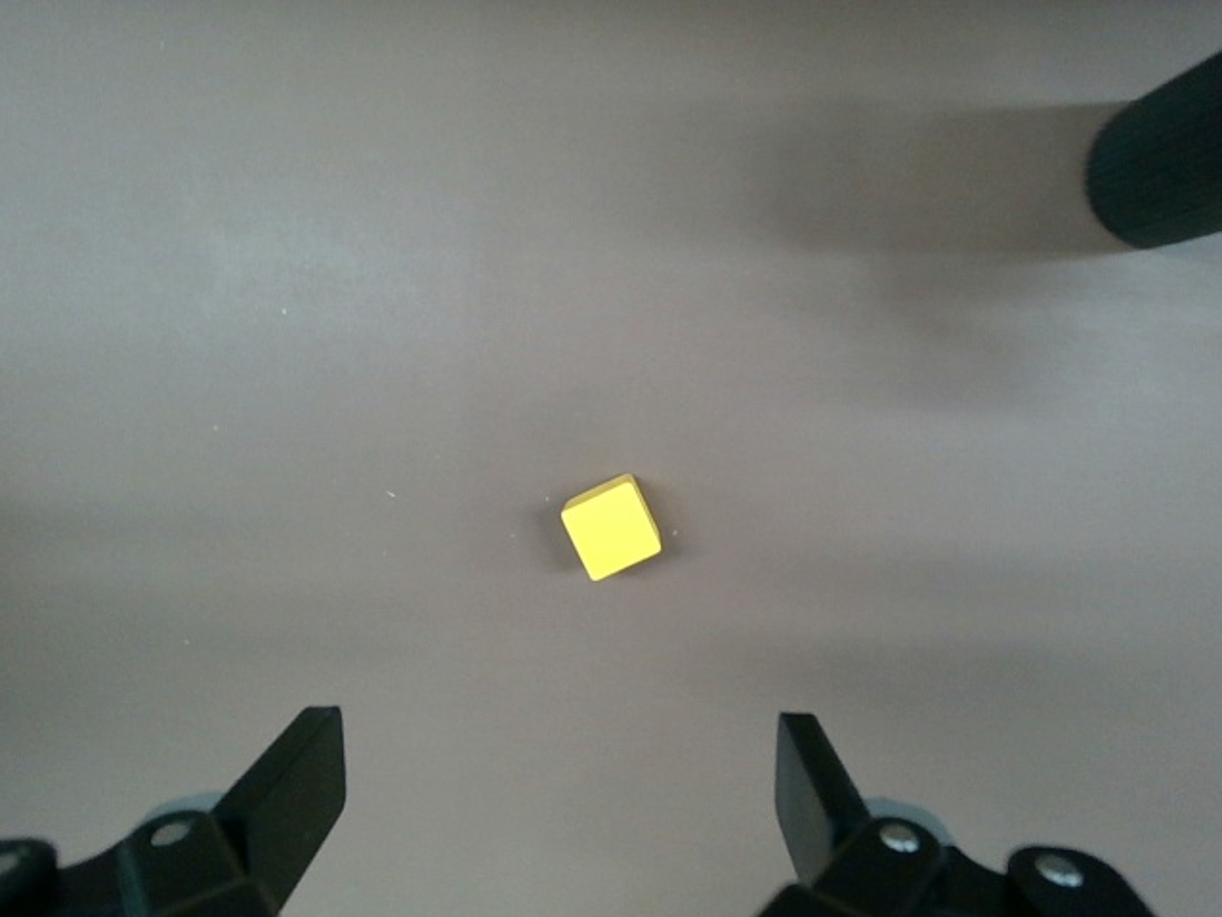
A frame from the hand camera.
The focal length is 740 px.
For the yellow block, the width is 0.051 m.
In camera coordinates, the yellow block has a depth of 0.468 m.
